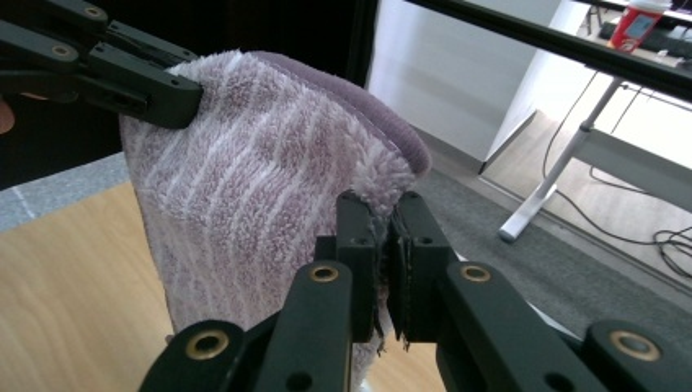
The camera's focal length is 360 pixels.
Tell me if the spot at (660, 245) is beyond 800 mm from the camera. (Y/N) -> Y
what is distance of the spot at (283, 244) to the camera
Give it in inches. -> Approximately 4.5 in.
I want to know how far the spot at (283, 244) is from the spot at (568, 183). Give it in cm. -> ~198.2 cm
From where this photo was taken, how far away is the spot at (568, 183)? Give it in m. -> Estimated at 1.745 m.
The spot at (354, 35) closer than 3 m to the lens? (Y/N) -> Y
